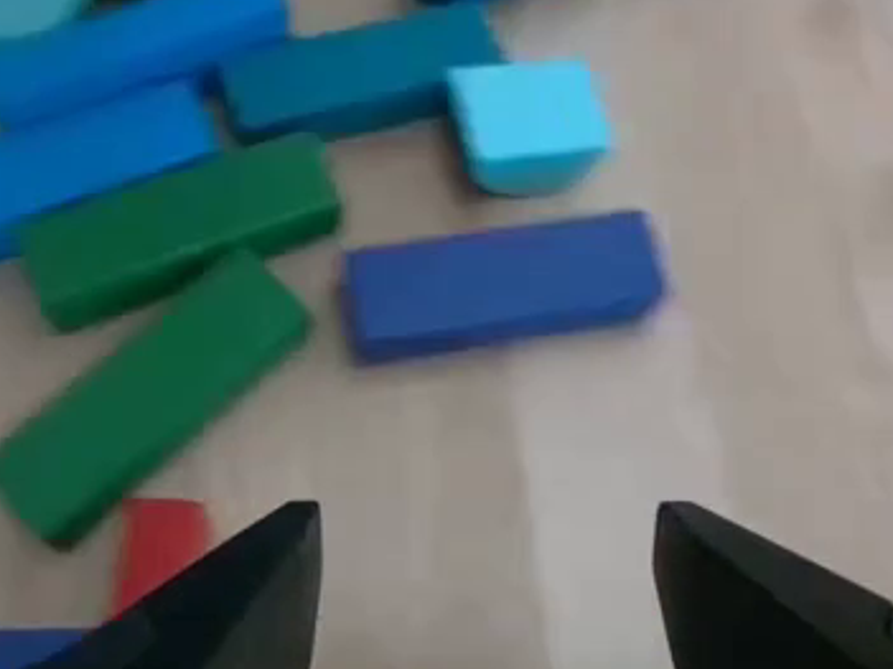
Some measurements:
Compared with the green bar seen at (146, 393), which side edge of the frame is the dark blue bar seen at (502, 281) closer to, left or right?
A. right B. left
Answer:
A
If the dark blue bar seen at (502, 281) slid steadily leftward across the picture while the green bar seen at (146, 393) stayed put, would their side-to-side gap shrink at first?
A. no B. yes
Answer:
B
